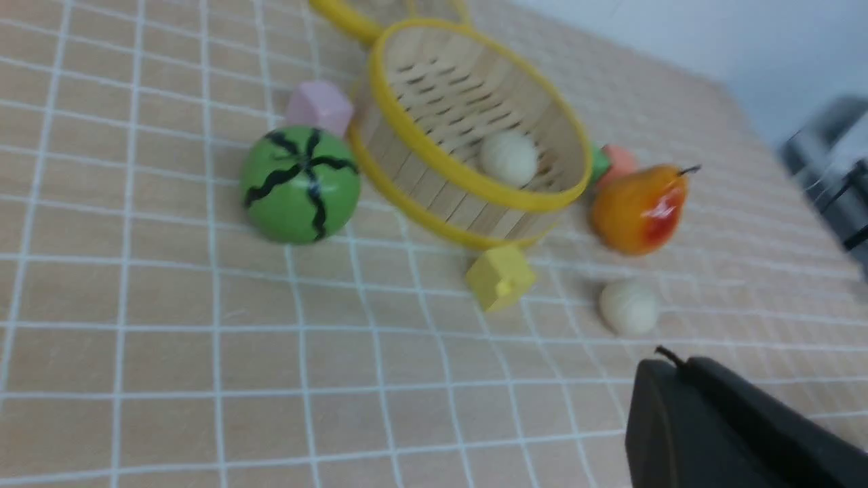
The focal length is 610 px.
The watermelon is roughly 2.9 inches across.
